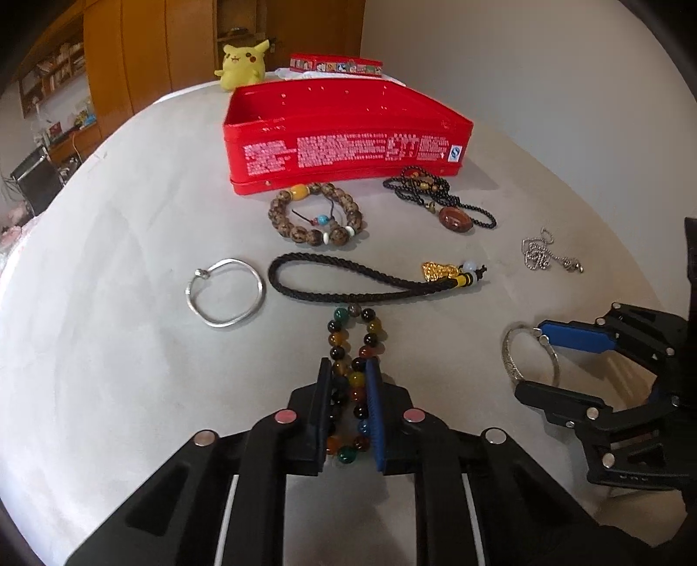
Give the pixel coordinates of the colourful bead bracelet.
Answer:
[354,348]

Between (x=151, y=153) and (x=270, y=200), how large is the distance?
0.920 ft

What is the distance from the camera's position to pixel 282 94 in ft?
1.015

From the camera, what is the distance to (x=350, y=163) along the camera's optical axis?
219mm

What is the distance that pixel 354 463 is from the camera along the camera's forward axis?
3.98 inches

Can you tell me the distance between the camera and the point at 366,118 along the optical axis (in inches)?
7.33

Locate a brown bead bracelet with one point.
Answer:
(318, 216)

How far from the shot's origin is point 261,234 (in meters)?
0.179

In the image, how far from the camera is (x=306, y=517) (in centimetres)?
8.4

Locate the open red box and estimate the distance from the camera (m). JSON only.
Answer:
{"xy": [349, 144], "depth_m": 0.203}

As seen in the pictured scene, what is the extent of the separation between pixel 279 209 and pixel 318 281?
0.072 metres

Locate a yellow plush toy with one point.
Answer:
(242,61)

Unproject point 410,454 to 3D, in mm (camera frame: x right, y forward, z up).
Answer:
(18, 66, -46)

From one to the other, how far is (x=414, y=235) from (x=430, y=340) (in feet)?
0.281

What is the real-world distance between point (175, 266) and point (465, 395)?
0.647 ft

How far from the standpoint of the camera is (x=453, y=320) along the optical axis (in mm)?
150

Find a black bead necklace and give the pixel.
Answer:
(440,200)

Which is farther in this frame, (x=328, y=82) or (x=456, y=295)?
(x=328, y=82)

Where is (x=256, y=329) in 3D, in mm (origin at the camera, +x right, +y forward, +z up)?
(-49, 136, -18)

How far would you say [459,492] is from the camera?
0.046 metres

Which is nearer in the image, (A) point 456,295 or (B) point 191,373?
(B) point 191,373

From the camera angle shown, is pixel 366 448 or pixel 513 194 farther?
pixel 513 194

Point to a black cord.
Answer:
(349, 283)
